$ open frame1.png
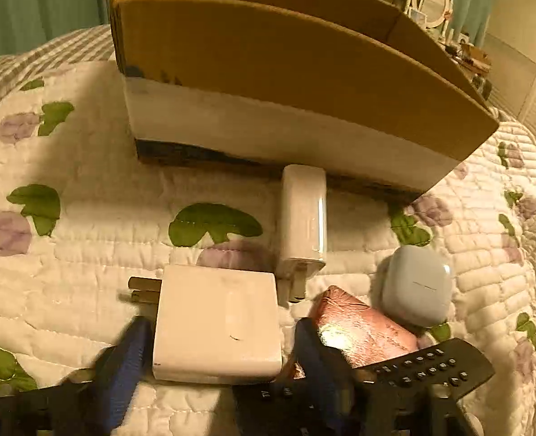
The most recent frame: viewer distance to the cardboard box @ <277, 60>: 10.3cm
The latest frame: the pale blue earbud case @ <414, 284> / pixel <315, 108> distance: 11.5cm
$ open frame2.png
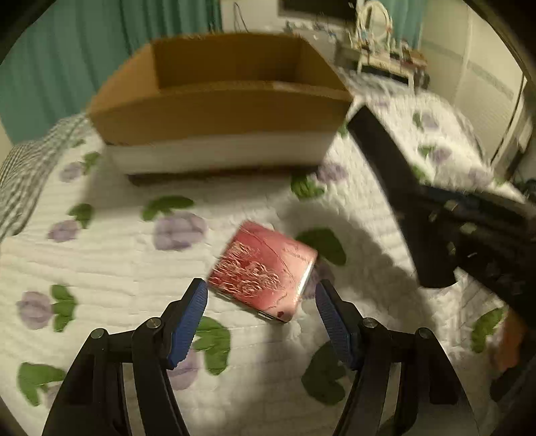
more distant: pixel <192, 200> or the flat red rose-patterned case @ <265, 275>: pixel <192, 200>
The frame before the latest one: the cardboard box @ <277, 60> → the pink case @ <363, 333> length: 14.1cm
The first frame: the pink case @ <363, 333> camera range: 13.8cm
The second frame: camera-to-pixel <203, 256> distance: 16.9cm
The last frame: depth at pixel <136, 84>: 15.9cm
